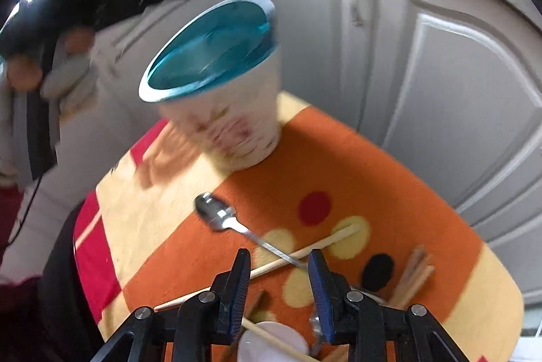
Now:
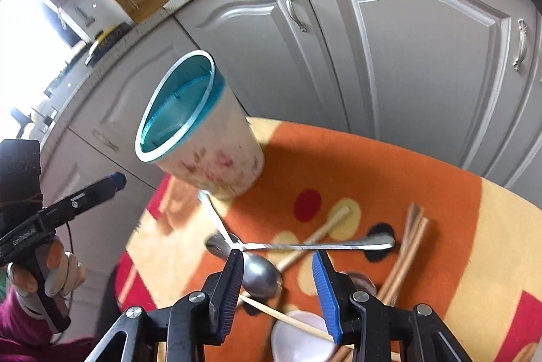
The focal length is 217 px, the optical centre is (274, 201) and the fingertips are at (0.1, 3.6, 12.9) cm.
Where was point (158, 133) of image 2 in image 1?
[173, 72]
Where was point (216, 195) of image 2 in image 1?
[216, 163]
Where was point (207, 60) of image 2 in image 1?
[261, 12]
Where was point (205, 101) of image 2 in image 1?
[246, 56]
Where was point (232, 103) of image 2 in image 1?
[272, 69]
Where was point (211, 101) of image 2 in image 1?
[252, 59]
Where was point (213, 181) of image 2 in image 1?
[220, 147]
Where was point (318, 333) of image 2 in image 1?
[289, 349]
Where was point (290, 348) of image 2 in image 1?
[256, 358]
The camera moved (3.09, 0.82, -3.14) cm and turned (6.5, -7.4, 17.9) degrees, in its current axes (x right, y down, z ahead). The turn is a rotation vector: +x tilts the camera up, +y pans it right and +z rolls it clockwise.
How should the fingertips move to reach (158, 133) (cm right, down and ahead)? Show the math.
Match in image 1: (173, 72)
Lens distortion: too large to triangulate
Estimated depth ≈ 22.1 cm
Right of the camera ≈ -13.7 cm
Down from the camera ≈ -8.0 cm
From the fingertips = (right, down, depth) − fingertips = (-13.7, -8.0, 22.1) − (0.1, 3.6, 12.9) = (-13.8, -11.6, 9.2) cm
Would the fingertips close on that exact spot? no
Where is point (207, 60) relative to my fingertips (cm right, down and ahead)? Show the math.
Match in image 1: (261, 12)
Lens distortion: noticeable, but triangulation still works here
With the camera's turn undone = (261, 12) rotated by (-6.5, 7.4, -17.9) degrees = (240, 61)
Parallax in x = 240 − 207 = 33 px
Pixels from centre = 240 − 274 = -34 px
Depth = (focal length × move right − pixels from centre × move ahead) / parallax = (217 × 3.09 − (-34) × (-3.14)) / 33 = (670.53 − 106.76) / 33 = 563.77 / 33 = 17.1 cm
Right of the camera ≈ -6.5 cm
Down from the camera ≈ -13.7 cm
From the fingertips = (right, down, depth) − fingertips = (-6.5, -13.7, 17.1) − (0.1, 3.6, 12.9) = (-6.6, -17.3, 4.2) cm
Would the fingertips close on that exact spot? no
